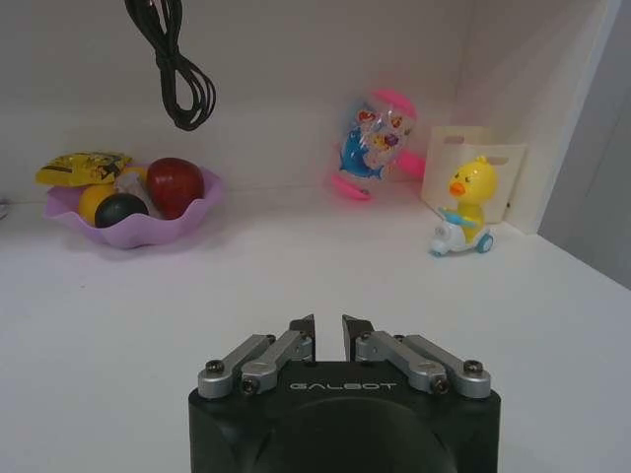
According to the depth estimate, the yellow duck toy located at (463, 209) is 47.5 cm from the camera.
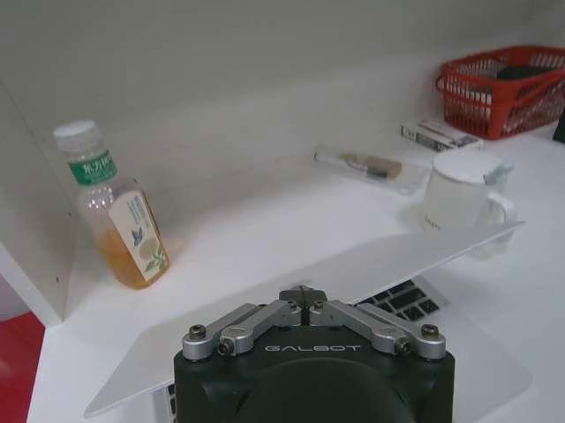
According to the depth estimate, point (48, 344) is 38.0 cm from the camera.
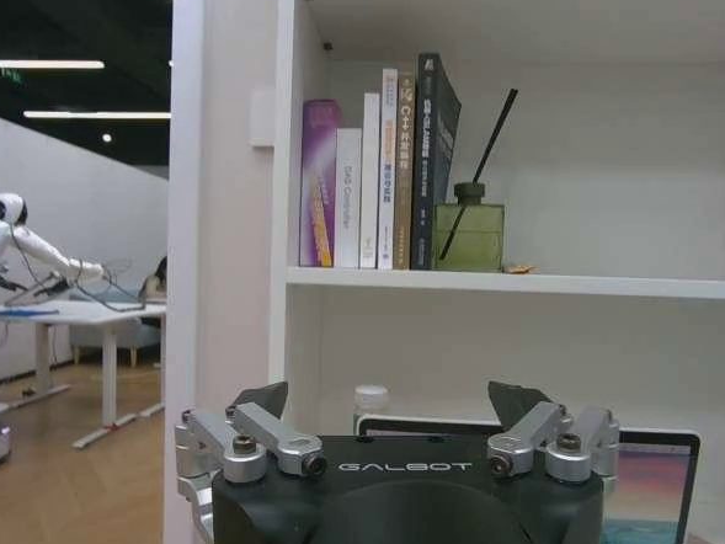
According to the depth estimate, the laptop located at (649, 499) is 42.3 cm from the camera.
